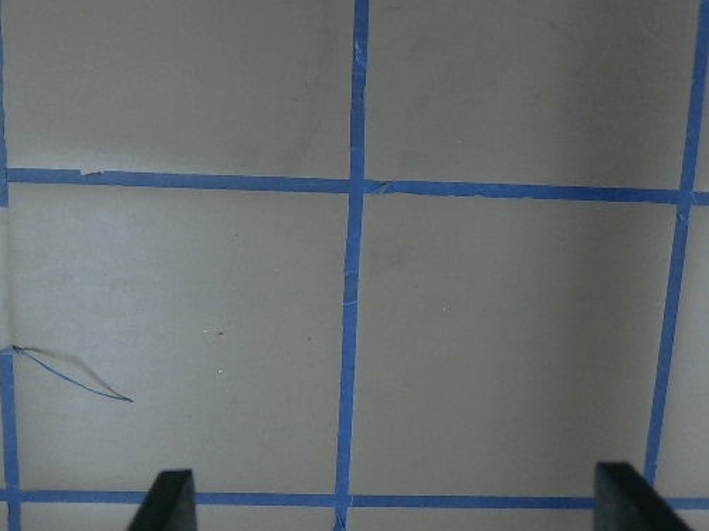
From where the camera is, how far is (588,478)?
20.44 inches

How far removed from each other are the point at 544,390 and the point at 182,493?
1.348ft

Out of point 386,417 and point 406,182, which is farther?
point 386,417

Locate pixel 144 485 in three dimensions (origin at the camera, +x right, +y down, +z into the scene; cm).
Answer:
(-15.8, 16.6, 49.8)

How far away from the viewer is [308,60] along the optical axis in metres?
0.444

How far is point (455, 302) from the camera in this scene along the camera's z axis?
19.07 inches

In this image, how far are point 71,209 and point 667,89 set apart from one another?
426 mm

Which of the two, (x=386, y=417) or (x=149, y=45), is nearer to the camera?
(x=149, y=45)

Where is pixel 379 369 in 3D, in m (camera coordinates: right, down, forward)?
(0.018, 0.077, 0.491)

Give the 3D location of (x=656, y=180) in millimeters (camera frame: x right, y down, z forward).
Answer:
(217, -62, 475)

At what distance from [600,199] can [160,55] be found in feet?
1.065

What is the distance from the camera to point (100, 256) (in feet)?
1.514

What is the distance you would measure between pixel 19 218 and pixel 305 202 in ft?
0.656

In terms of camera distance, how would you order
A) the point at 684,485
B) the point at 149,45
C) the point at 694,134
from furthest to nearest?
the point at 684,485 → the point at 694,134 → the point at 149,45

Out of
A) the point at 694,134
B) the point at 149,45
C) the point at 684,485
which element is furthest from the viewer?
the point at 684,485

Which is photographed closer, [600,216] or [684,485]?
[600,216]

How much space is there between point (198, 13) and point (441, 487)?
38.9cm

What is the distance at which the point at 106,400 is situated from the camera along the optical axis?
0.483m

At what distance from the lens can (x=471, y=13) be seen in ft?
1.457

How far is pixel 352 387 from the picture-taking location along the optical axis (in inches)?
19.40

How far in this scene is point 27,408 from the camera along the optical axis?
0.480m

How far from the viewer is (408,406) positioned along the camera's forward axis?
0.499m

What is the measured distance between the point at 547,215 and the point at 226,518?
0.332 meters
